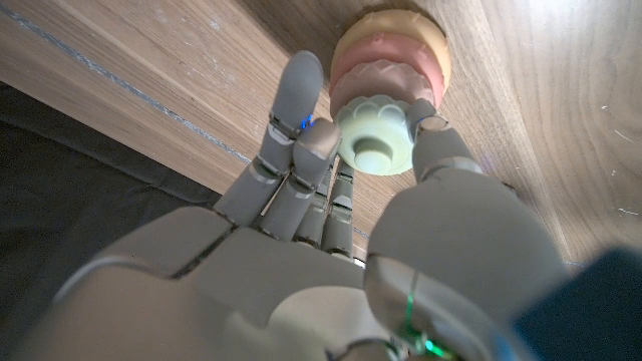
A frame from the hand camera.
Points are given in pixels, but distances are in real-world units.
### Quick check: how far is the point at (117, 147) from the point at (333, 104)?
0.551 m

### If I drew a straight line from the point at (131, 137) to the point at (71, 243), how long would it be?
0.206 m

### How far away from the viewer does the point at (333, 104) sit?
0.152 m

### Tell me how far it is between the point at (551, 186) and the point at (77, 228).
0.735 m

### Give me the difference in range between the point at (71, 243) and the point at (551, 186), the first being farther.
0.166 m

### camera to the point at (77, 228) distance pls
0.419 m

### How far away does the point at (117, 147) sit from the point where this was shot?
0.475 m

